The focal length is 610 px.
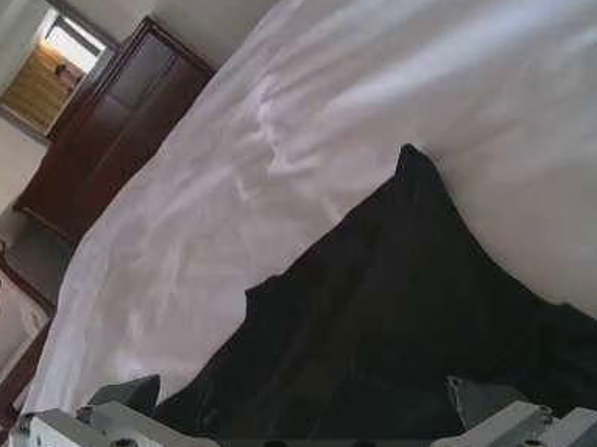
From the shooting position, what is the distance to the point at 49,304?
2880mm

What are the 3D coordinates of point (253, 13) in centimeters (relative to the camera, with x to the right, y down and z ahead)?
(-24.4, -113.1, 332.7)

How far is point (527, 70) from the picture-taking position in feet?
1.190

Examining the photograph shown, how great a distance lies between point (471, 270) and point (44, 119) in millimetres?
3403

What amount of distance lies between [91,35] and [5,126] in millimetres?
703

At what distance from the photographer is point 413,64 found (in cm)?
48.5

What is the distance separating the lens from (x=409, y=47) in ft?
1.681

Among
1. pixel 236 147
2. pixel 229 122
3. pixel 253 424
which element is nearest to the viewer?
pixel 253 424

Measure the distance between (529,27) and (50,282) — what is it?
298.5 cm

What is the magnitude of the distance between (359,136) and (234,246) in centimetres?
16.3

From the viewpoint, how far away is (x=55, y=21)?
3.154 metres

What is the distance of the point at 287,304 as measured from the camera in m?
0.434

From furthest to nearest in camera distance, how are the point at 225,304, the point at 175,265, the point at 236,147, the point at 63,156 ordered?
the point at 63,156 → the point at 236,147 → the point at 175,265 → the point at 225,304

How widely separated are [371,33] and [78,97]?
2.992 metres

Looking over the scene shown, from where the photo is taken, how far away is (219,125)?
3.316ft

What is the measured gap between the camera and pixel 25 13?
311.5 cm

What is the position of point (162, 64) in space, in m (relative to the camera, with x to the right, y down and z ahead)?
(-0.643, -0.752, 2.905)

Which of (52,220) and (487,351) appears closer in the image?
(487,351)

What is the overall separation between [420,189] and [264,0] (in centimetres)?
318.6

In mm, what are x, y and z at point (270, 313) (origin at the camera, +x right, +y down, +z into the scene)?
(-21, 67, 449)

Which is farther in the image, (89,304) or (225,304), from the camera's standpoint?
(89,304)

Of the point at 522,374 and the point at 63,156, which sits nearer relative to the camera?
the point at 522,374

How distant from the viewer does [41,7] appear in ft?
10.237
